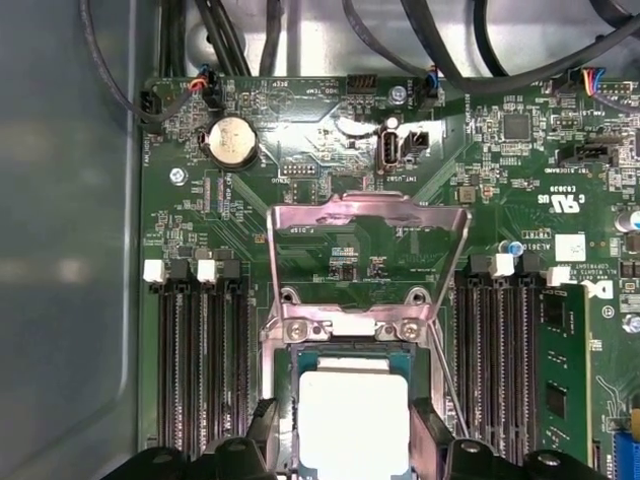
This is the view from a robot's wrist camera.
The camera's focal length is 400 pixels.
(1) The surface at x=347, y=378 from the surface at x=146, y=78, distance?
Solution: 6 inches
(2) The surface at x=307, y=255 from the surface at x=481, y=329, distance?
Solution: 3 inches
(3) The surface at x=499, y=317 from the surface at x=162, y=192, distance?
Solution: 6 inches
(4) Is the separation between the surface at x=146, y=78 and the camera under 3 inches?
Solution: no
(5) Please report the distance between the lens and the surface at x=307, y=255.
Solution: 7 inches
